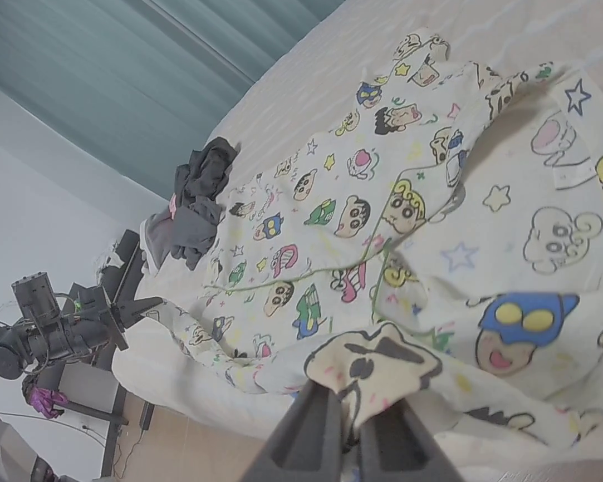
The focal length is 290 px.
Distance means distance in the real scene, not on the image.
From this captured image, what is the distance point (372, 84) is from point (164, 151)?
7.674 ft

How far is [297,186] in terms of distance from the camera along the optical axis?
1.425ft

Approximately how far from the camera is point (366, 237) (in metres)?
0.263

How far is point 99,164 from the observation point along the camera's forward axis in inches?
94.15

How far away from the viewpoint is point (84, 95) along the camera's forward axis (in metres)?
1.797

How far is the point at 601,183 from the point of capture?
114 mm

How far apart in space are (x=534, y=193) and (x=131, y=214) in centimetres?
296.8

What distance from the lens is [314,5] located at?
50.54 inches

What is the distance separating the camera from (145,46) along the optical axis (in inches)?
59.88

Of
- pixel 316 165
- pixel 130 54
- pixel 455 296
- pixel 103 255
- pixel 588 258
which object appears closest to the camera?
pixel 588 258

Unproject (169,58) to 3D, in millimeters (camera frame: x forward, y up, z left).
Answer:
(1599, 1152, 898)

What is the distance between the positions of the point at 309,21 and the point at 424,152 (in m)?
1.597

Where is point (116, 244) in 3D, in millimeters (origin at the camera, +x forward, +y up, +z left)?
(2490, -63, 1722)

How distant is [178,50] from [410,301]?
203.8 centimetres

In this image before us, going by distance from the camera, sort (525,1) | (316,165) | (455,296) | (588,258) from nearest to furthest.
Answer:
(588,258), (455,296), (525,1), (316,165)

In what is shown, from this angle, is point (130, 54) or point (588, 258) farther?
point (130, 54)

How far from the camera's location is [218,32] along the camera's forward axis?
1456 mm

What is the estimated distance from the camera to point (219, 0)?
4.245 ft

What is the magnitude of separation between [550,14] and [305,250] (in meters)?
0.374

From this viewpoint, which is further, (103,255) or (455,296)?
(103,255)

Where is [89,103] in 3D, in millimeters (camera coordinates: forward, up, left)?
(1879, 1020, 1719)

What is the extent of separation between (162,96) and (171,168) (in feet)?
2.371

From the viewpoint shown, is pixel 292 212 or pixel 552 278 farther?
pixel 292 212
